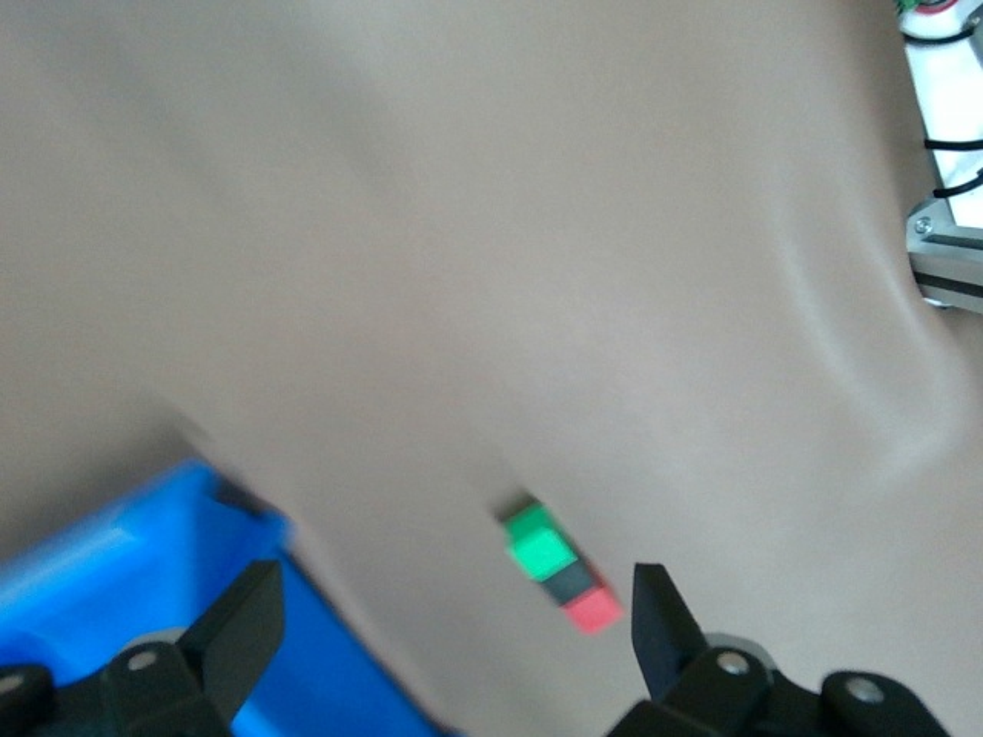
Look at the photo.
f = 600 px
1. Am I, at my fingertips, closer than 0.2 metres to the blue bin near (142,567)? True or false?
false
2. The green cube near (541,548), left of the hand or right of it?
right
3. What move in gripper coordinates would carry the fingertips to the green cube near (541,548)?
right 0.044 metres / down 0.093 metres / forward 0.277 metres
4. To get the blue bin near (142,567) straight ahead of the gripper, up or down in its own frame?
down
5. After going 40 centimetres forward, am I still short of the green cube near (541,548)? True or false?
false
